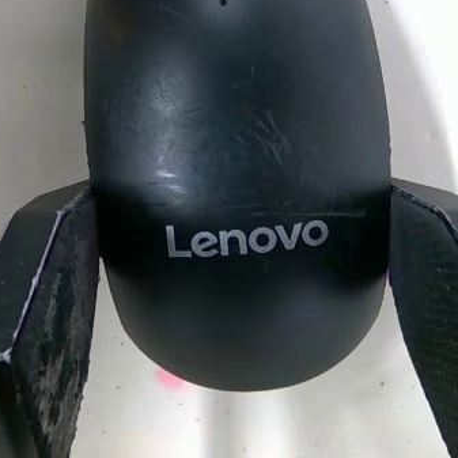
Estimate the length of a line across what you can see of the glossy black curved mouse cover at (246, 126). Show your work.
Actual span ≈ 5.3 cm
Opposite edges: (88, 140), (386, 115)
Span in the image = √((386 − 88)² + (140 − 115)²) = 299 px
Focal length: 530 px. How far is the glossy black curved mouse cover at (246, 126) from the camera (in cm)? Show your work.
Depth = focal length × actual span / span in the image = 530 × 5.3 / 299 = 9.4 cm
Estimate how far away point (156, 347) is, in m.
0.090
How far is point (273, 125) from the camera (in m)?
0.085
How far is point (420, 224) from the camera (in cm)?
7.9
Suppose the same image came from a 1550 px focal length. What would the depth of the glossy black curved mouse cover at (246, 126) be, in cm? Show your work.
Depth = focal length × actual span / span in the image = 1550 × 5.3 / 299 = 27.5 cm
